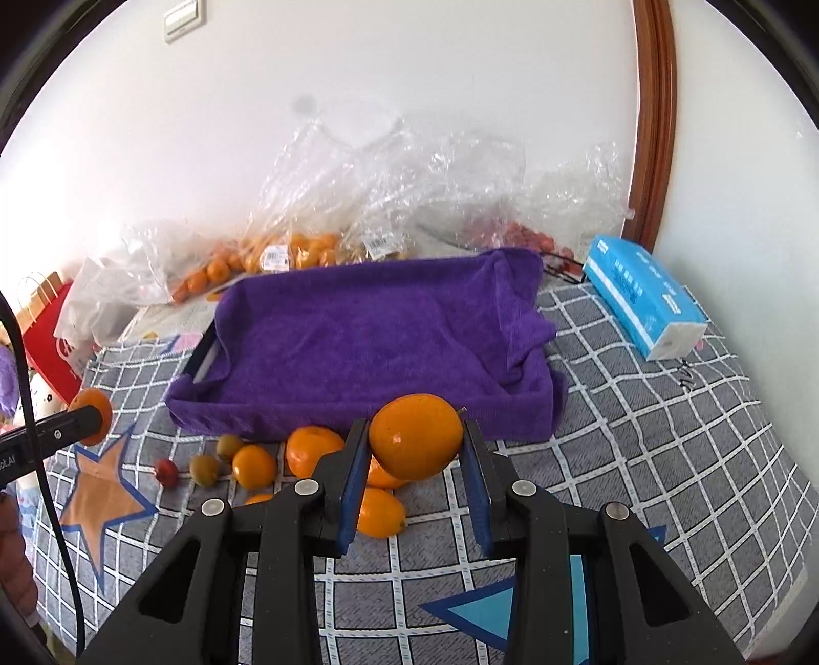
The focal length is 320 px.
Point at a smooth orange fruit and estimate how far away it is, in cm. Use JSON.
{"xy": [416, 435], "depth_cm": 10.0}
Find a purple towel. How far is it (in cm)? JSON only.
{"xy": [320, 347], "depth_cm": 30.5}
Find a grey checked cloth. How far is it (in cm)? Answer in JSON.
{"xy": [661, 442], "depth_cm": 19.5}
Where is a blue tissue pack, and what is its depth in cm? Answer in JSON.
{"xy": [664, 322], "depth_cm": 22.6}
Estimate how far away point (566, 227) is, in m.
0.413
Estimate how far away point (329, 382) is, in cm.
27.2
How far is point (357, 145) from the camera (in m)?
0.406
